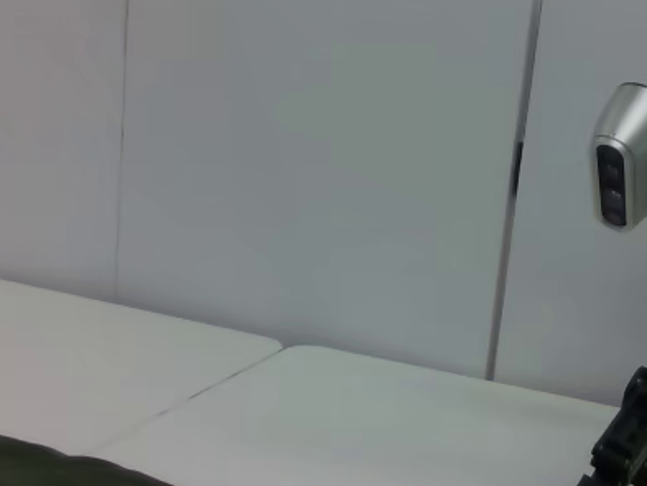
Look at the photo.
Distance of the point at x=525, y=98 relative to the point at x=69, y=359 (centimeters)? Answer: Looks like 40.0 centimeters.
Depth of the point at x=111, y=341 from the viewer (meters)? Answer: It's about 0.817 meters away.
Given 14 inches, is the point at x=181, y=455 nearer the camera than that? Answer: no
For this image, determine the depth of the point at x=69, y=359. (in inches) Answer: About 30.1 inches from the camera.
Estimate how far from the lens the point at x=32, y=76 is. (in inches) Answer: Around 36.9 inches.
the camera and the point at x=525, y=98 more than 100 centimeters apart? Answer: no
